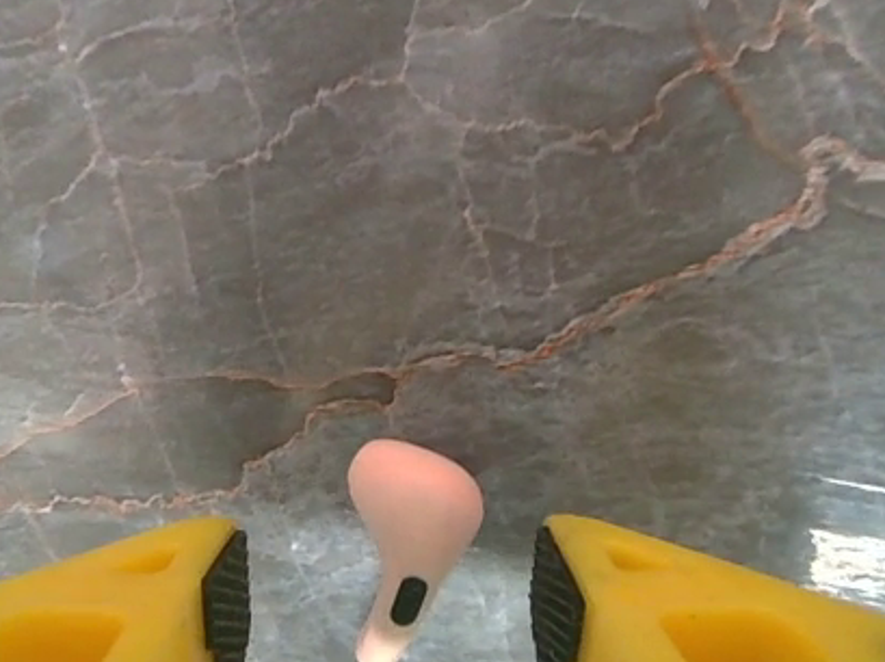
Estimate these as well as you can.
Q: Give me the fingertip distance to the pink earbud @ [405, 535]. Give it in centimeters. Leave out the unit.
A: 0.3
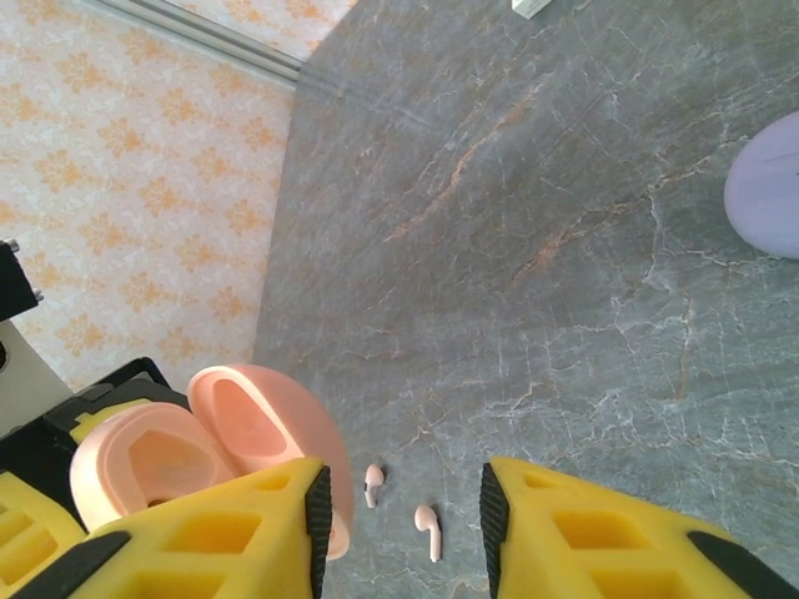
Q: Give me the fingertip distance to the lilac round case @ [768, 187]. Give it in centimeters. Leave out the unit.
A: 15.5
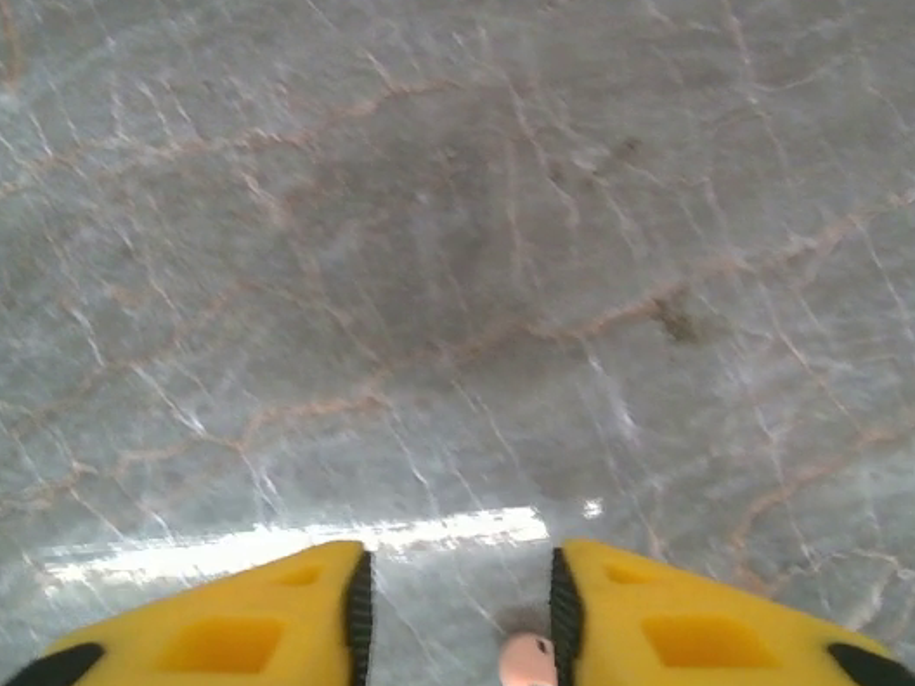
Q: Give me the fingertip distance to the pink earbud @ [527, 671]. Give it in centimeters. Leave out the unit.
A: 6.6
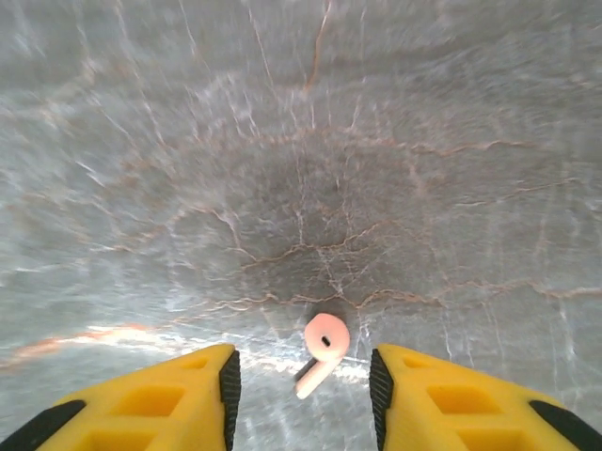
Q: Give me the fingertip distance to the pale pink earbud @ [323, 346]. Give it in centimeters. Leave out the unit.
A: 3.5
